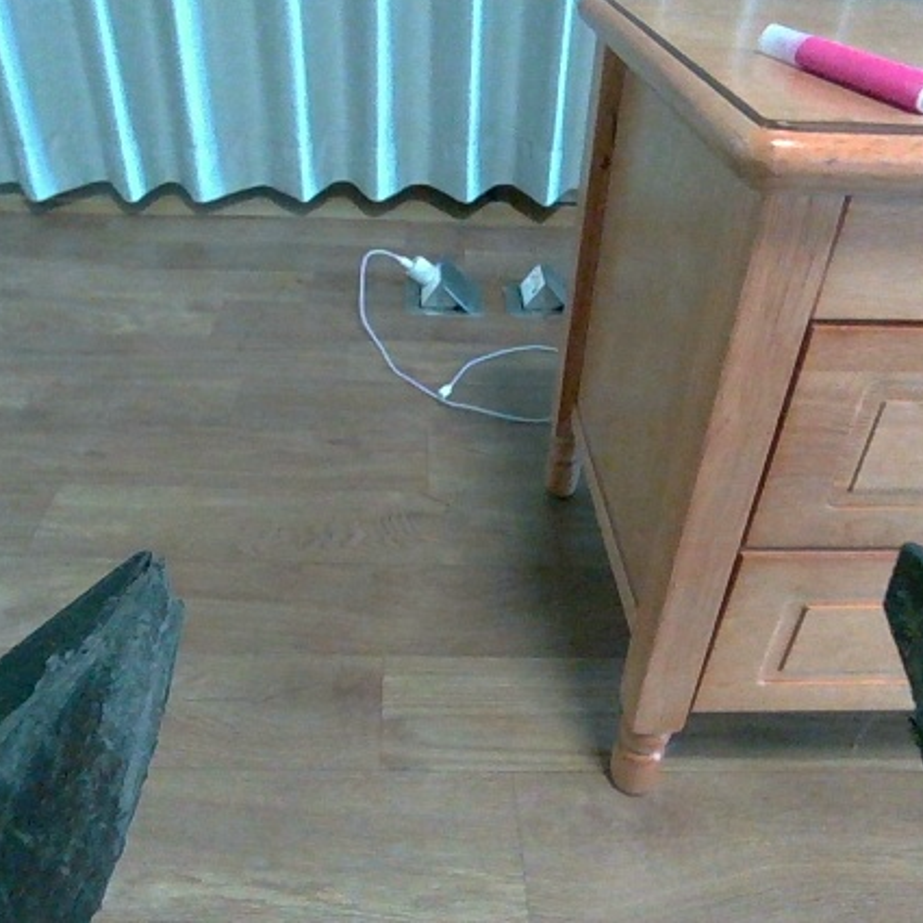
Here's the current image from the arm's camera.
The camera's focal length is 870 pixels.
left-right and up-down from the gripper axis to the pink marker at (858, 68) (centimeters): right: 19.5 / up: 0.7
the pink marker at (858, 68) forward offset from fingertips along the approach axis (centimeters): 36.2
